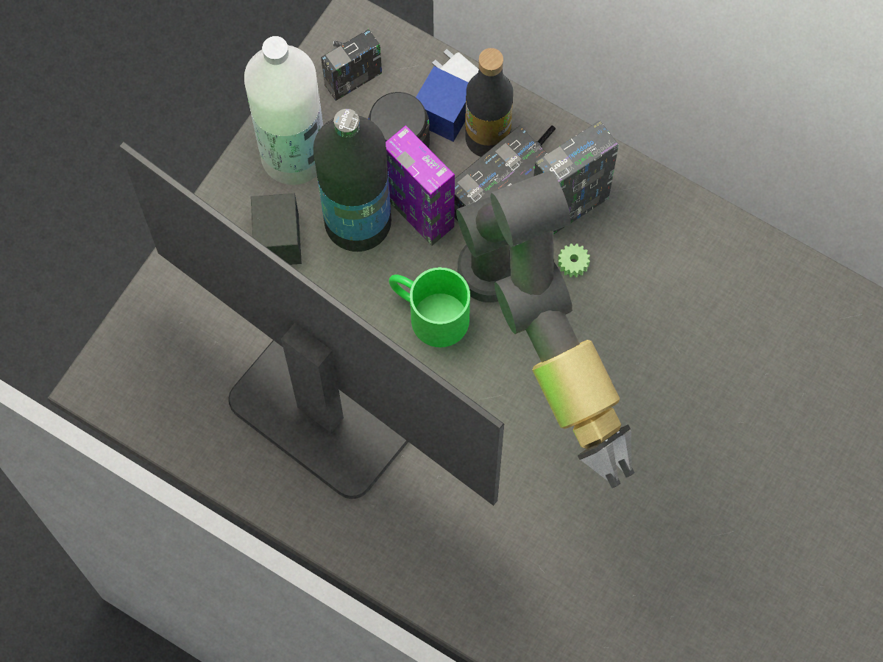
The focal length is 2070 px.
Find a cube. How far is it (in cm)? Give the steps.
Pixel: (444, 102)
Endpoints: (429, 130), (456, 76)
Apparent size = √((456 - 429)² + (130 - 76)²) = 60 px
Actual size ≈ 8.1 cm
Depth = focal length · actual size / apparent size = 2070 · 8.1 / 60 = 279.4 cm
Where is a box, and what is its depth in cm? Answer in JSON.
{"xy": [277, 225], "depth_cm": 263.8}
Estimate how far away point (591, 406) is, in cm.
228.4
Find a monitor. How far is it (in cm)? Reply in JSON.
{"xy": [318, 357], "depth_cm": 235.8}
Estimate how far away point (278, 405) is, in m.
2.62
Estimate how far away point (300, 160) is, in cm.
266.3
